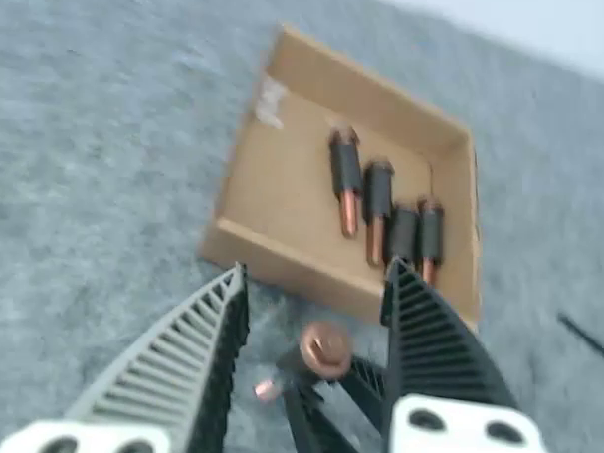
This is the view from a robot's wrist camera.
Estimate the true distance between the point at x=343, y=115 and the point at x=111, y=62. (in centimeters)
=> Around 16 centimeters.
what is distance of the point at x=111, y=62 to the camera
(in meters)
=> I'd estimate 0.27 meters.
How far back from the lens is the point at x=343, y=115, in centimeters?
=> Estimated at 33 centimeters.
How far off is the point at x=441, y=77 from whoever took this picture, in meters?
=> Looks like 0.42 meters.
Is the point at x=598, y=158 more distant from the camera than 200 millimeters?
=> Yep.
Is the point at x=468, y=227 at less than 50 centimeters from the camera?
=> Yep.
